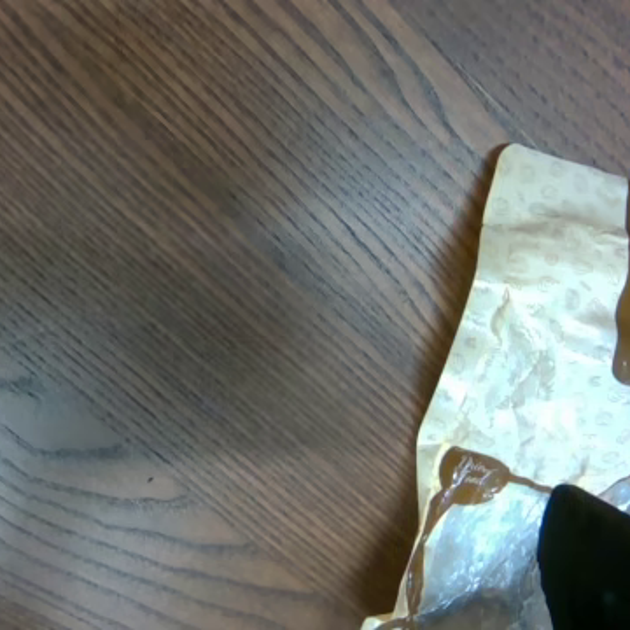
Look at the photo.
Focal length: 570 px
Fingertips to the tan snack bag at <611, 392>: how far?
170 mm in a straight line.
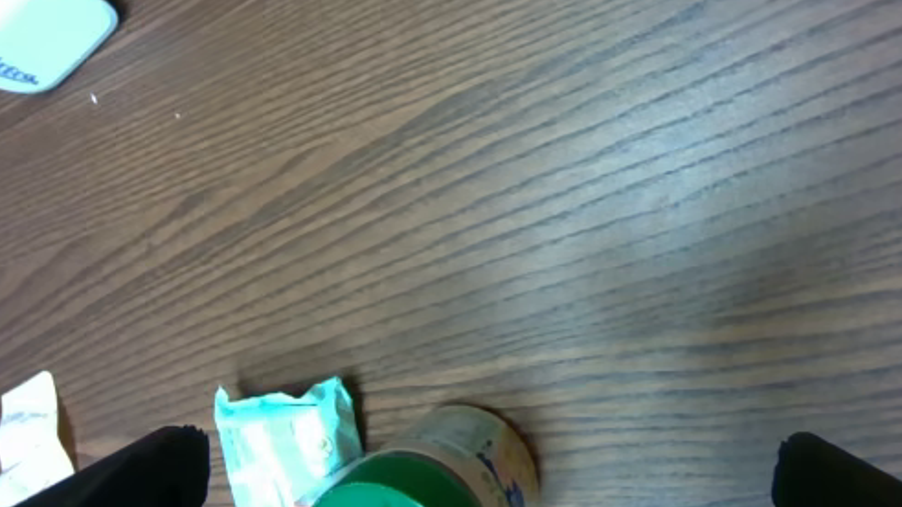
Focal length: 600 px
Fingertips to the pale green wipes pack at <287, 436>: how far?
207 mm in a straight line.
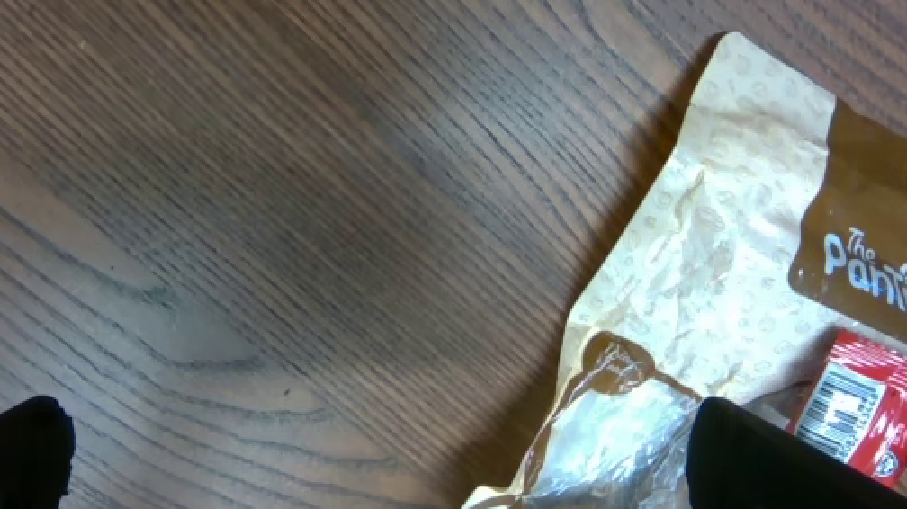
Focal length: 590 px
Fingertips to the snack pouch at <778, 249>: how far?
142 mm in a straight line.
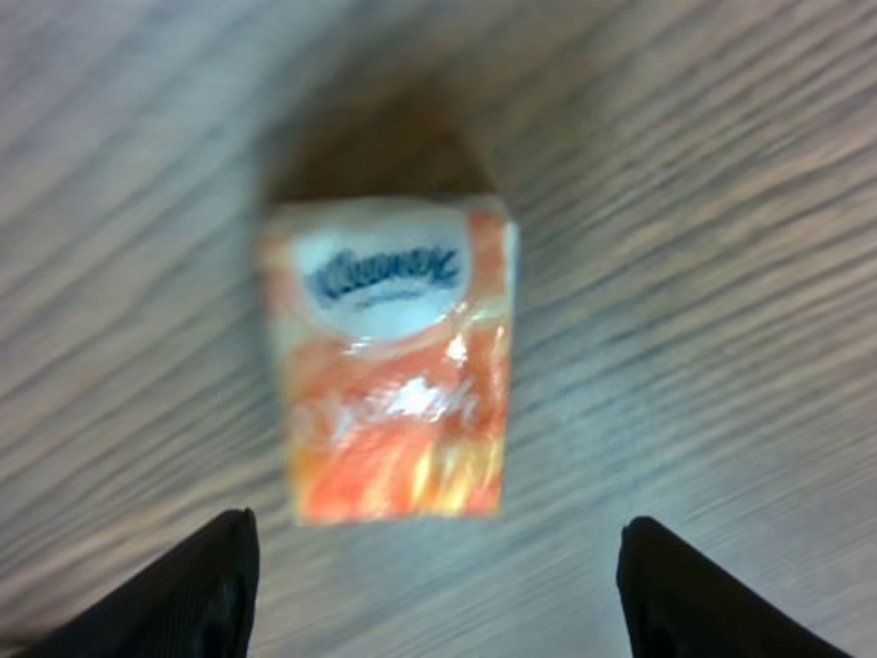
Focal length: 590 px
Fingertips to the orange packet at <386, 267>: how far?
51 mm in a straight line.
